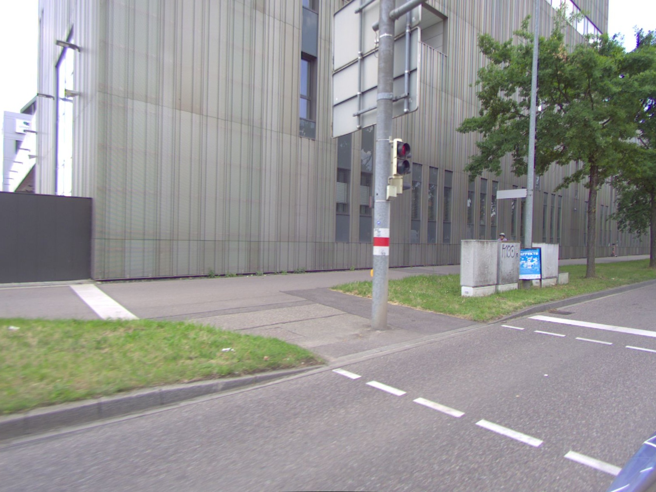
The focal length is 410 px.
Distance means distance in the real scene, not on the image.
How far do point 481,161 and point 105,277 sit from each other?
13.9 metres

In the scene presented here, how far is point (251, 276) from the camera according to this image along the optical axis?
13.0 m

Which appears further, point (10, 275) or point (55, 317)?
point (10, 275)

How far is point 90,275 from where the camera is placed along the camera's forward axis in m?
11.0

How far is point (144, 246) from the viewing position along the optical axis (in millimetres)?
11441

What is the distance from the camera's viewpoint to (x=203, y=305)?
8.34 m

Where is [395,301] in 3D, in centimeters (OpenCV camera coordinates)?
(159, 125, 950)

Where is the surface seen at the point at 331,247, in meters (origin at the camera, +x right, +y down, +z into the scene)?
(0.13, 0.05, 15.85)

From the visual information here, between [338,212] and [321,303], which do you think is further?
[338,212]

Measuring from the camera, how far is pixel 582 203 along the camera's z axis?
3296 centimetres

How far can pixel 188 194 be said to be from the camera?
12.2 m

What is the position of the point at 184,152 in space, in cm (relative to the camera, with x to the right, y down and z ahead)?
(-427, -266, 1208)

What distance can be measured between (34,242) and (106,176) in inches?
91.1

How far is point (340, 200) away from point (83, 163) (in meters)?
8.90

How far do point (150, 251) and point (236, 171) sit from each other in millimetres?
3621

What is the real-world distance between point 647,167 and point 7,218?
1004 inches

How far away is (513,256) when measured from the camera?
11.0 metres

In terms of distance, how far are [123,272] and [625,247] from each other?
46.2 metres

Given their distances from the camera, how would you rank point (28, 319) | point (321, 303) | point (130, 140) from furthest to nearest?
point (130, 140) → point (321, 303) → point (28, 319)

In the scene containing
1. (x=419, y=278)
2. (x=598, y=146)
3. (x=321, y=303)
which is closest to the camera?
(x=321, y=303)

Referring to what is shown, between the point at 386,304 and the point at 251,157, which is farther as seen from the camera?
the point at 251,157

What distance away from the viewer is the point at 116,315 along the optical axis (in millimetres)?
7257

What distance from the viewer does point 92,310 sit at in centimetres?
749
